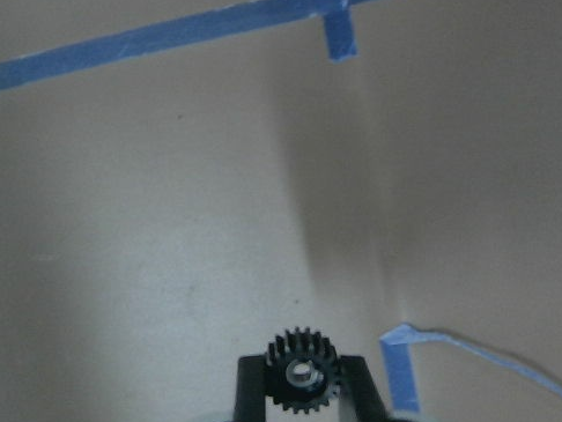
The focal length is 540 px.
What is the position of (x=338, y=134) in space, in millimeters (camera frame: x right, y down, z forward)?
(21, -27, 194)

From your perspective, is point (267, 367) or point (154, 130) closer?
point (267, 367)

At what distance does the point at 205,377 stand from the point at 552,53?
17.3 centimetres

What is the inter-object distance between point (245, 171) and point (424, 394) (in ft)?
0.356

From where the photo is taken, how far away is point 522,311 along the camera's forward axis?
0.654ft

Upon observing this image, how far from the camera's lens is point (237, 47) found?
0.628ft

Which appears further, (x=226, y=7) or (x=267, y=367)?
(x=226, y=7)

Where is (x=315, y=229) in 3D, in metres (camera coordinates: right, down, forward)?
(0.013, 0.007, 0.200)

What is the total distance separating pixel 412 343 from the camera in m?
0.205

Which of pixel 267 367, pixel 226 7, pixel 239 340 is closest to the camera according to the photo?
pixel 267 367

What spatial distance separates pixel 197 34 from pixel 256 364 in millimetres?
117

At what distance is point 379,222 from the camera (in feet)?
0.650

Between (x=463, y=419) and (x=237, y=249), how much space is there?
10.7 cm

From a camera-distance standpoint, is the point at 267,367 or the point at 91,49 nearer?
the point at 267,367

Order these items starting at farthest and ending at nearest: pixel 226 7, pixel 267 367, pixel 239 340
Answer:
pixel 239 340 → pixel 226 7 → pixel 267 367

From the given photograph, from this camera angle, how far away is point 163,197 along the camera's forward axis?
20.3cm

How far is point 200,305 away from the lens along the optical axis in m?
0.210

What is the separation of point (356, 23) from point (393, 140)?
0.140ft

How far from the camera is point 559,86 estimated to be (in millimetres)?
185

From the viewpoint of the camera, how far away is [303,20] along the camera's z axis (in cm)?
18.8

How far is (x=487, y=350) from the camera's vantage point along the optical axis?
0.203 metres

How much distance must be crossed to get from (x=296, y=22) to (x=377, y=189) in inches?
2.59

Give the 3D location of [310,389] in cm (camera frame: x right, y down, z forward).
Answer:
(0.8, 5.0, 15.4)
